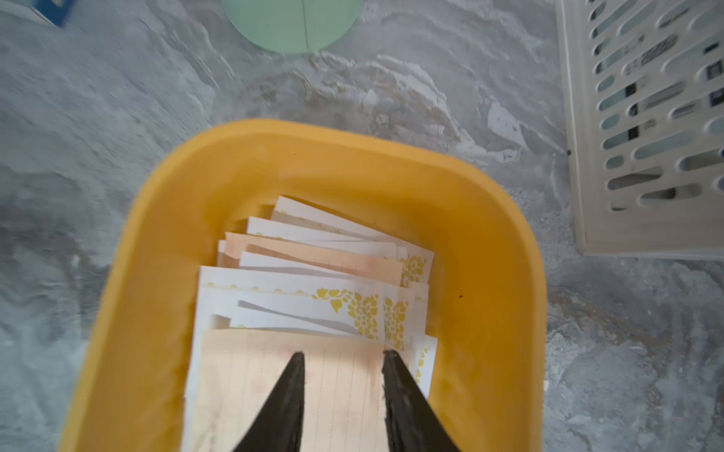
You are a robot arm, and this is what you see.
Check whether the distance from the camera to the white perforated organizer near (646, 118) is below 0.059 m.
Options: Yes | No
No
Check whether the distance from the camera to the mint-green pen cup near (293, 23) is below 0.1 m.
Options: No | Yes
No
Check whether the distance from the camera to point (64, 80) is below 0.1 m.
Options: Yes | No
No
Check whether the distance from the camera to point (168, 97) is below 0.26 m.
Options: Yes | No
Yes
